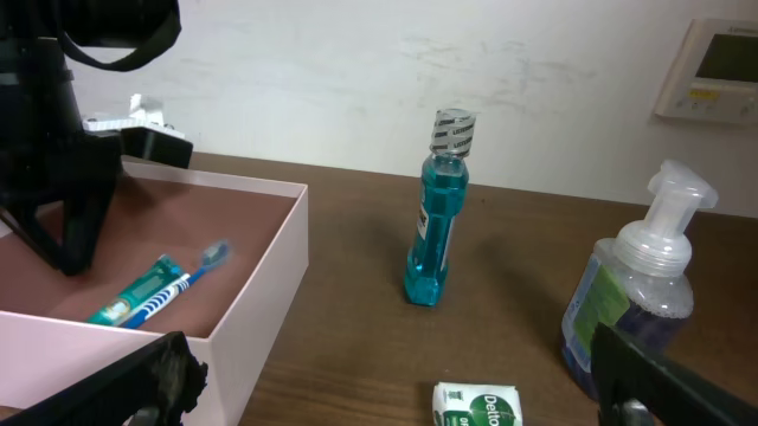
Input: Which is nearer to bumping into the bottom border of the picture: the soap bar at 467,404 or the blue bottle at 443,170?
Output: the soap bar
Input: Gripper's leading side when heading for the blue bottle at 443,170, camera view: right or left?
Output: right
Input: If this image were rotated 180 degrees, which side of the gripper would the soap bar at 467,404 be on, right or left?
Output: left
